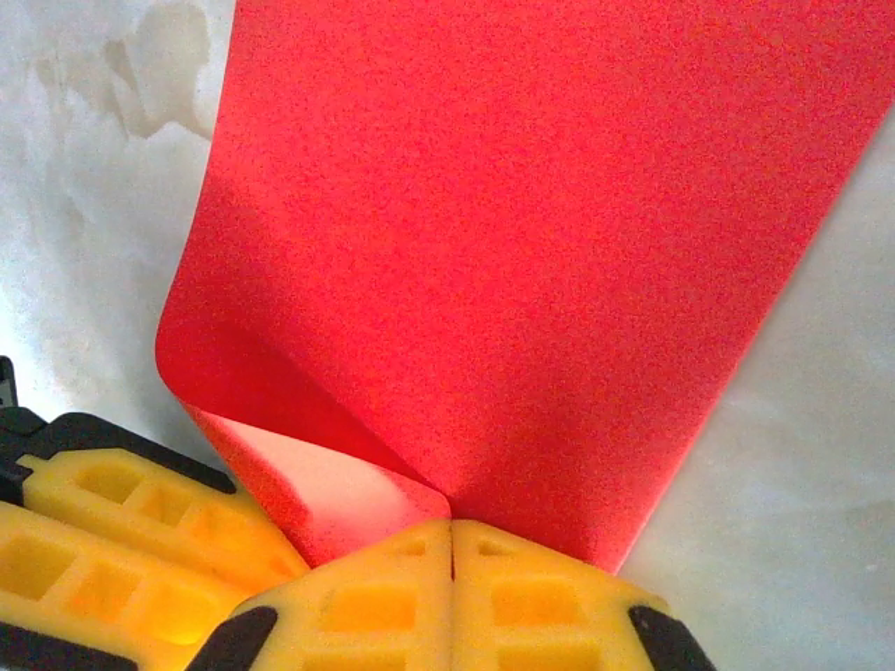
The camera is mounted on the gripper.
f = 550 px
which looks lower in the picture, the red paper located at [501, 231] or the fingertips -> The fingertips
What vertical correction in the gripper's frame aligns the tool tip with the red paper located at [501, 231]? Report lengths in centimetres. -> 5.2 centimetres up
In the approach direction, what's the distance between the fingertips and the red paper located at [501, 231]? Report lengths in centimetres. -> 0.9 centimetres
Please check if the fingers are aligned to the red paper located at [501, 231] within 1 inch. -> No
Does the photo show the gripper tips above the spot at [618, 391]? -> No
